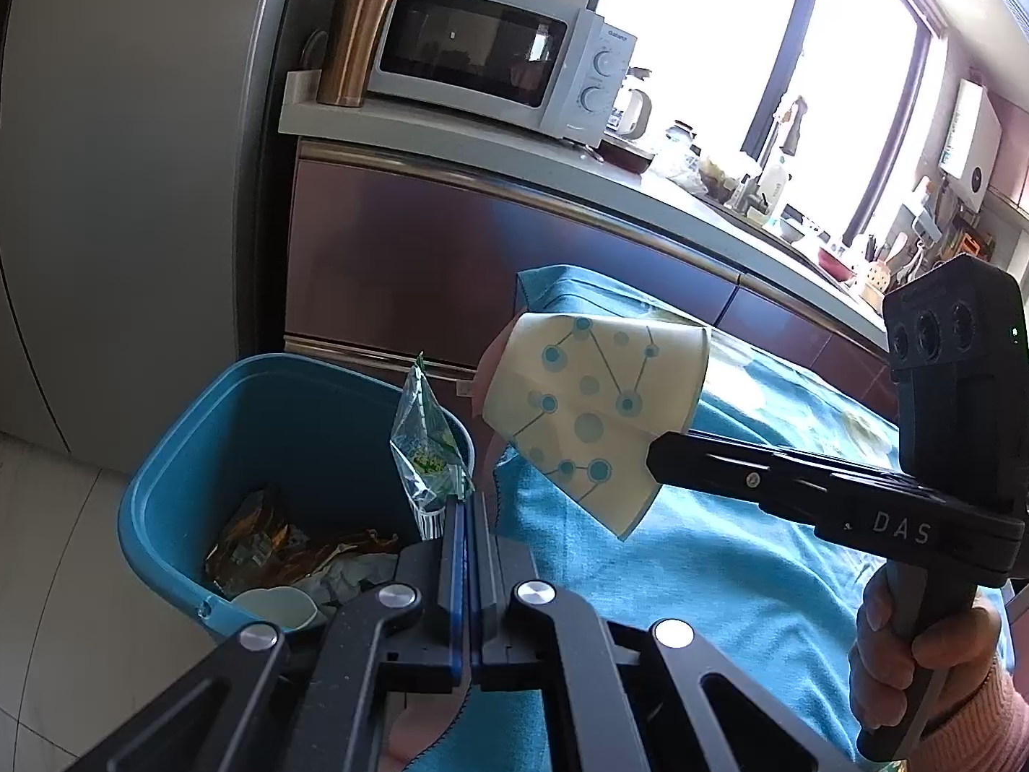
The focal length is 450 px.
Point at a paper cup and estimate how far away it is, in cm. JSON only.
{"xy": [581, 394], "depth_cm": 16.6}
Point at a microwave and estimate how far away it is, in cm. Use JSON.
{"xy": [464, 45], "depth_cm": 56.5}
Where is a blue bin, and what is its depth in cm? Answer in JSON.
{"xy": [300, 424], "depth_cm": 33.6}
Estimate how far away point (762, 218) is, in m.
1.025
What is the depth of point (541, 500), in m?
0.220
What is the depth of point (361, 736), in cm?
4.7
